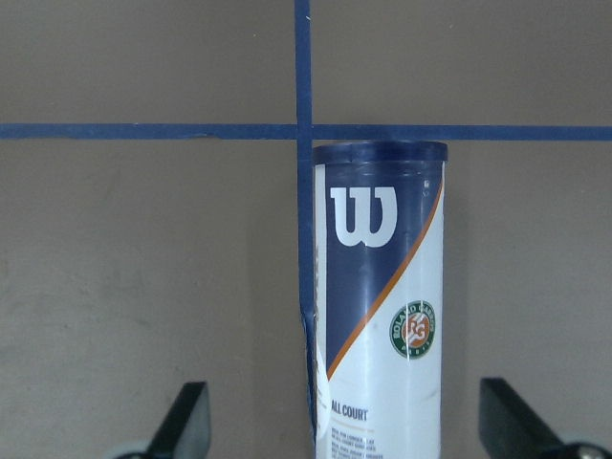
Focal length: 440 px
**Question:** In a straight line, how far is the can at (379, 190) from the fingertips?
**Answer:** It's 10.2 cm.

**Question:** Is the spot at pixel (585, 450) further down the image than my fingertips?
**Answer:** Yes.

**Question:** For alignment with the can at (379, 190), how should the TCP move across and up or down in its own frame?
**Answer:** Go 2.4 cm to the right and 7.0 cm up.

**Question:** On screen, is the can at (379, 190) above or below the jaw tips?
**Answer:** In the frame, the can at (379, 190) is above the jaw tips.

